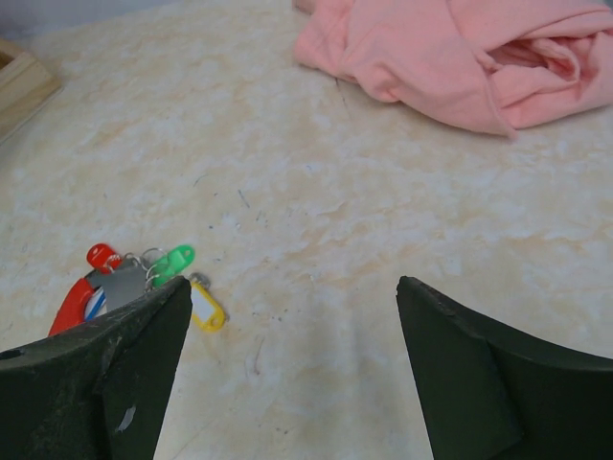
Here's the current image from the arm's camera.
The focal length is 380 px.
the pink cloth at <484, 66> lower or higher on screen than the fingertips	higher
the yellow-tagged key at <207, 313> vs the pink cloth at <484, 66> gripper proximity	yellow-tagged key
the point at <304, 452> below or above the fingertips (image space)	below
